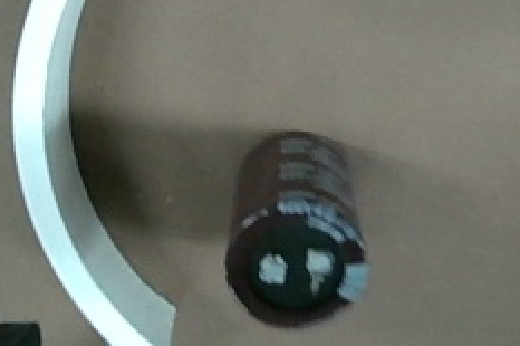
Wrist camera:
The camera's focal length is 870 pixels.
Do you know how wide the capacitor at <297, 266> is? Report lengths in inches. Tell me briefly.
Looks like 1 inch.
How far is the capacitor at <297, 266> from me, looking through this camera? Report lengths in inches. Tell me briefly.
About 7 inches from the camera.
